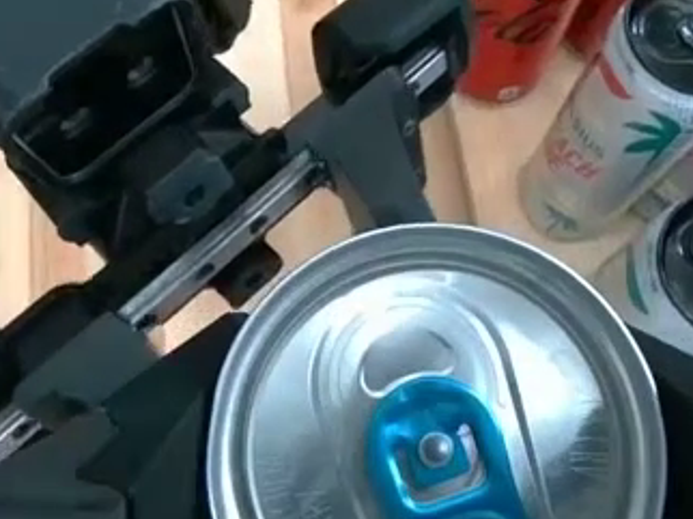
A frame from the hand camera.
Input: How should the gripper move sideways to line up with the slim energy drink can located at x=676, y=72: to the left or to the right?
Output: right
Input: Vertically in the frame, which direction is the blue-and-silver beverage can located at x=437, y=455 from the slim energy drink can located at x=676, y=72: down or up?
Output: down
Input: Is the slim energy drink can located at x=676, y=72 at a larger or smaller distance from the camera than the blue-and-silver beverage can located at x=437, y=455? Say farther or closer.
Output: farther
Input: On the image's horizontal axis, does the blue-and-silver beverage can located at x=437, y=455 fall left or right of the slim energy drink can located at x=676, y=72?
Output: left
